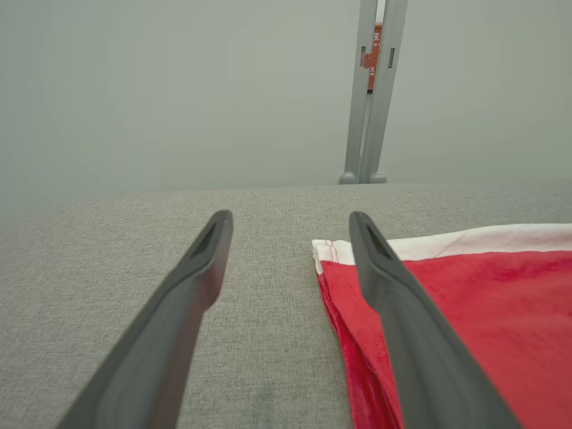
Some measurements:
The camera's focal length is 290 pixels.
Please determine how far apart the surface at [93, 177] and the surface at [221, 229] are. (in centimetres) Number only.
Answer:
70.5
whats closer to the camera the surface at [221, 229] or the surface at [398, 84]
Answer:
surface at [221, 229]
Is the surface at [96, 218] further away from the camera than the surface at [93, 177]? Reply YES or NO.
Answer:
NO
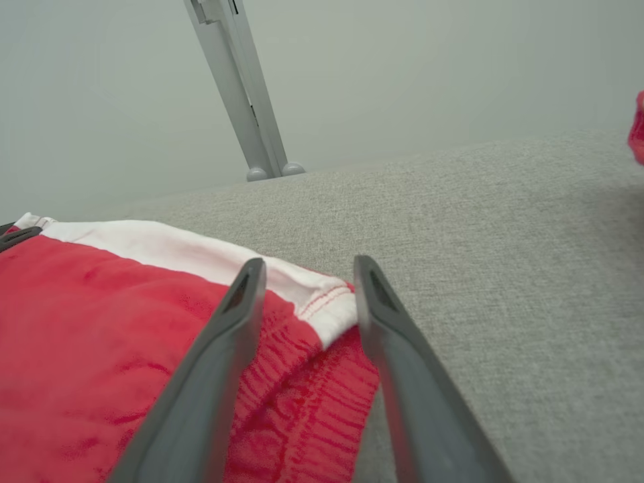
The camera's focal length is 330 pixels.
Please determine how far apart the surface at [506, 78] and the surface at [386, 212] are. (in centimetres) Number only.
Answer:
39.4
whats closer to the camera the surface at [386, 212] or the surface at [196, 393]
Answer:
surface at [196, 393]
Is the surface at [47, 24] further away from the camera than the surface at [465, 202]? Reply YES or NO.
Answer:
YES
